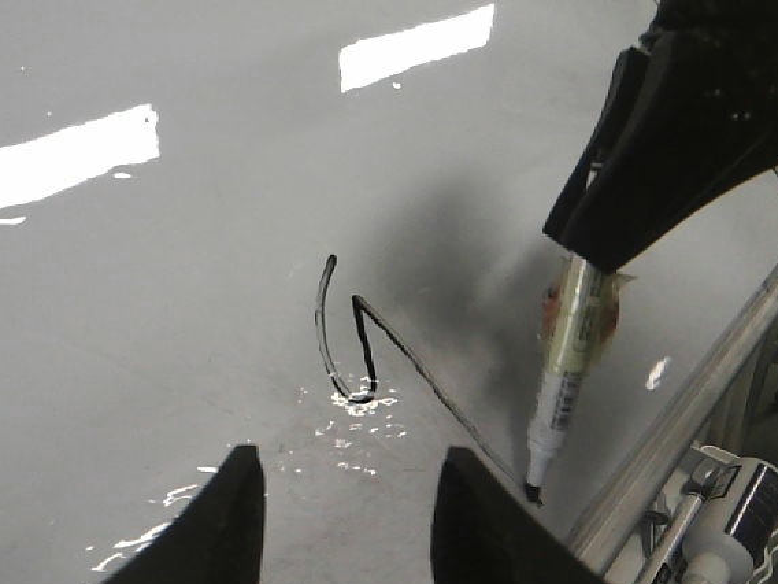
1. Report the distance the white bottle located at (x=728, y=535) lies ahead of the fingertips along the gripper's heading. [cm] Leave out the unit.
25
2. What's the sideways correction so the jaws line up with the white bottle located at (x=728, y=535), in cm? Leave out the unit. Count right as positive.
24
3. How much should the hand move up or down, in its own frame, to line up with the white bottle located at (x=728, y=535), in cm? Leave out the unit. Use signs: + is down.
22
